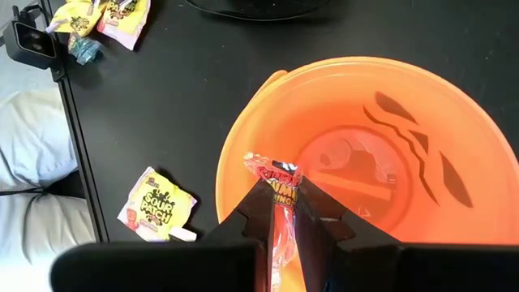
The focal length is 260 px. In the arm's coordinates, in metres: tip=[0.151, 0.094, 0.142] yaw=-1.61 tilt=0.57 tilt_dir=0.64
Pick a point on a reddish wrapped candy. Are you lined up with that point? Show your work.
Reddish wrapped candy: pixel (278, 180)
Where the gripper would land: (328, 175)
Error right in the picture ~ 0.001 m
Error up in the picture ~ 0.005 m
Picture right, in the arm's axes = (cos(yaw), sin(yaw)) = (cos(-1.61), sin(-1.61)) = (-0.039, -0.999)
Picture up, in the arm's axes = (-sin(yaw), cos(yaw)) = (0.999, -0.039)
Move = error right * picture right + error up * picture up = 0.001 * (-0.039, -0.999) + 0.005 * (0.999, -0.039) = (0.005, -0.001) m
New position = tip + move = (0.151, 0.094) + (0.005, -0.001) = (0.156, 0.093) m
Distance to move = sqrt(0.005**2 + (-0.001)**2) = 0.005 m
Lined up (within 0.02 m)? 0.005 < 0.02, so yes
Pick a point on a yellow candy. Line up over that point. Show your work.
Yellow candy: pixel (158, 205)
Where the gripper would land: (328, 175)
Error right in the picture ~ -0.180 m
Error up in the picture ~ -0.036 m
Picture right, in the arm's axes = (cos(yaw), sin(yaw)) = (cos(-1.61), sin(-1.61)) = (-0.039, -0.999)
Picture up, in the arm's axes = (-sin(yaw), cos(yaw)) = (0.999, -0.039)
Move = error right * picture right + error up * picture up = -0.180 * (-0.039, -0.999) + (-0.036) * (0.999, -0.039) = (-0.029, 0.181) m
New position = tip + move = (0.151, 0.094) + (-0.029, 0.181) = (0.122, 0.275) m
Distance to move = sqrt((-0.029)**2 + 0.181**2) = 0.183 m
Already lined up (within 0.02 m)? 0.183 >= 0.02, so no
